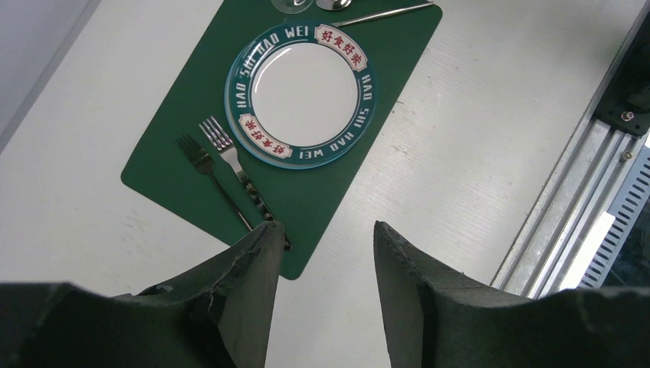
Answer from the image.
The camera depth at the spot at pixel <80, 27> is 47.9 cm.
From where the picture was taken, the spot at pixel <347, 208> is about 46.0 cm away.
Relative to the camera, the spot at pixel <120, 50> sits at a depth of 47.5 cm.
Relative to the camera, the spot at pixel <497, 47> sits at a depth of 47.2 cm.
The z-distance from the camera to the spot at pixel <484, 87> is 46.9 cm.
The spot at pixel <484, 87> and the spot at pixel <120, 50> sit about 52.4 cm from each other.
The spot at pixel <374, 308> lies at roughly 45.2 cm from the camera.
